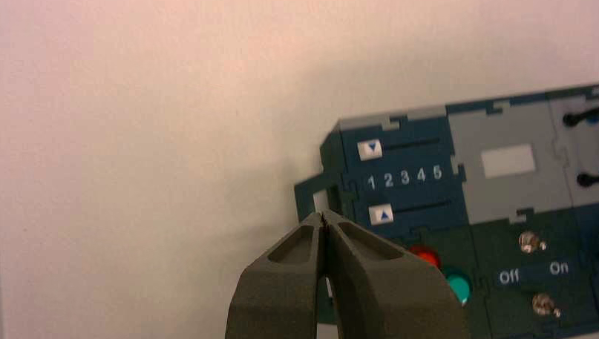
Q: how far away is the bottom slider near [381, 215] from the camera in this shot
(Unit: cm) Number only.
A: 26.7
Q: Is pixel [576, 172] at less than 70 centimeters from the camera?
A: Yes.
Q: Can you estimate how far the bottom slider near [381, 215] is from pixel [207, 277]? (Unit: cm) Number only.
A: 20.0
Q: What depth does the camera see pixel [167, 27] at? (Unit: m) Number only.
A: 0.373
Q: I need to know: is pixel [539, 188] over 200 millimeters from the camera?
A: Yes.
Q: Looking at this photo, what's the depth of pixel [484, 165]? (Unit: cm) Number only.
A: 28.5
